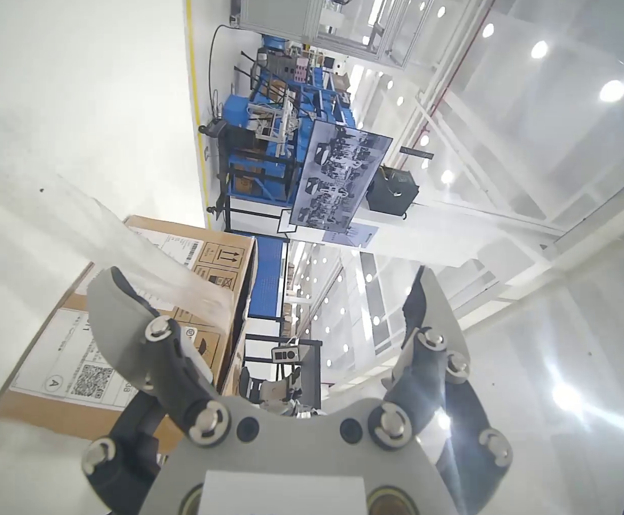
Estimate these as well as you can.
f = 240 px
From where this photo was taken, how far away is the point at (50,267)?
about 18.7 cm
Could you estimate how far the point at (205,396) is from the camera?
about 6.2 cm
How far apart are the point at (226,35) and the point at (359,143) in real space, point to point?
about 188.7 cm
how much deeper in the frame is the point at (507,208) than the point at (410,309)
about 407.8 cm
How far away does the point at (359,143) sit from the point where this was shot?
about 248.1 cm
